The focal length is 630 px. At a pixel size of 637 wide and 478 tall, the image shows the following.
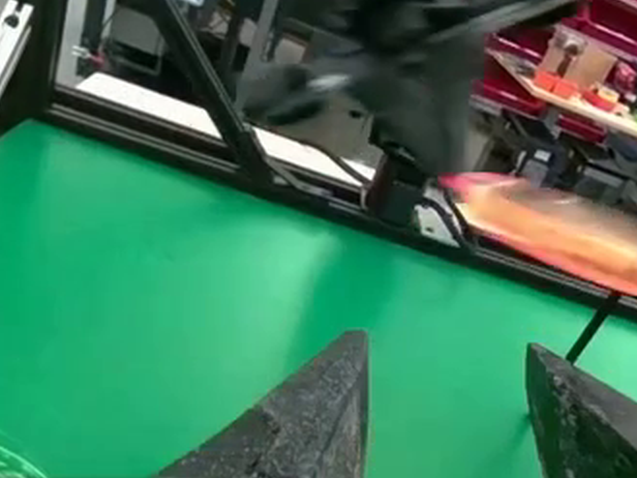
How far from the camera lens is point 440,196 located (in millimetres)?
667

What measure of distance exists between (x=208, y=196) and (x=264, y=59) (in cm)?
214.1

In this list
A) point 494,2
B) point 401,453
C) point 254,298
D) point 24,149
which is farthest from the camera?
point 24,149

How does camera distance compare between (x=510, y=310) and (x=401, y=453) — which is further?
(x=510, y=310)

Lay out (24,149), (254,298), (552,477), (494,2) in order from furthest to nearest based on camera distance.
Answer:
(24,149)
(254,298)
(494,2)
(552,477)

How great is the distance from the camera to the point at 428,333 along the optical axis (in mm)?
513

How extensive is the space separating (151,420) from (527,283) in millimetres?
437

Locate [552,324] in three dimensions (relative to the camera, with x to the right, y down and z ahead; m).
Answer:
(0.230, 0.084, 0.596)

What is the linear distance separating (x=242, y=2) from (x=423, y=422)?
2385 mm

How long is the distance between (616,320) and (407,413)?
358 mm

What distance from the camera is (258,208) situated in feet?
1.97

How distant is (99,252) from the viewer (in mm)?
462

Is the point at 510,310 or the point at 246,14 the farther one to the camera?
the point at 246,14

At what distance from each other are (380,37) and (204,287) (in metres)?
0.24

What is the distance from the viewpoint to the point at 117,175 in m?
0.57

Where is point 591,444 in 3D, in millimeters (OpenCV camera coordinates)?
(34, 26, 75)

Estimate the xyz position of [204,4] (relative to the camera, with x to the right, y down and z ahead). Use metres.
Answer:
(-0.434, -0.905, 2.483)

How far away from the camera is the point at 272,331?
0.45 m

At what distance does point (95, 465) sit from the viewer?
0.32 metres

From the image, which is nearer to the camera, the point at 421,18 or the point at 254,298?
the point at 421,18

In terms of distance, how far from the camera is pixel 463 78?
301 mm

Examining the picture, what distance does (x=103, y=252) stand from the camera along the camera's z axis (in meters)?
0.46

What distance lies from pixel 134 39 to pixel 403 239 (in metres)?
2.29
